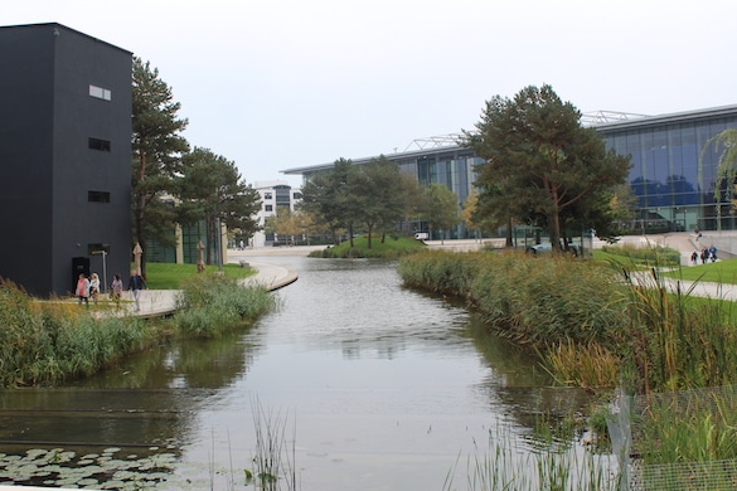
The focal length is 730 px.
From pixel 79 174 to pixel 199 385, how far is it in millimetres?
19730

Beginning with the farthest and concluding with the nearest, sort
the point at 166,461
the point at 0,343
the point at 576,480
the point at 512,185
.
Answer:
the point at 512,185 → the point at 0,343 → the point at 166,461 → the point at 576,480

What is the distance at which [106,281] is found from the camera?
2924 centimetres

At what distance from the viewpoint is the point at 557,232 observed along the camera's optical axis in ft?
117

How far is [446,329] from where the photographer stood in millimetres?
17109

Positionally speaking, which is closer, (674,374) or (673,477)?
(673,477)

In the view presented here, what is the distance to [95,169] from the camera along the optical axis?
29081 millimetres

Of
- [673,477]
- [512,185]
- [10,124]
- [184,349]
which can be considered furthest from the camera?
[512,185]

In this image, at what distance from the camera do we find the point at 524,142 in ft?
117

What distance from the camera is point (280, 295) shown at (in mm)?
27918

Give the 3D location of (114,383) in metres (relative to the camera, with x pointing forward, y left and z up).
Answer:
(11.61, 4.04, -2.19)

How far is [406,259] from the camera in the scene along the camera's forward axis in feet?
117

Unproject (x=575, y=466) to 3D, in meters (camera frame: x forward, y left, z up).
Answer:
(5.74, -1.60, -1.72)

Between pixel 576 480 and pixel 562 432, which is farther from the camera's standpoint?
pixel 562 432

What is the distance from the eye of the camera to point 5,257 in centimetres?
2705

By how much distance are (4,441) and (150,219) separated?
3021 centimetres

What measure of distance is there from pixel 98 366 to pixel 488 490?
29.7ft

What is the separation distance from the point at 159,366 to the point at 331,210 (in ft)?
200

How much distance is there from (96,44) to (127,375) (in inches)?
821

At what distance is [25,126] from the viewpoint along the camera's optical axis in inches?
1063

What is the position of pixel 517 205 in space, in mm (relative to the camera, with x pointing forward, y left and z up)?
(35547, -7181, 1922)

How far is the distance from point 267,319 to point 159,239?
21233 millimetres

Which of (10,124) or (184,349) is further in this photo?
(10,124)
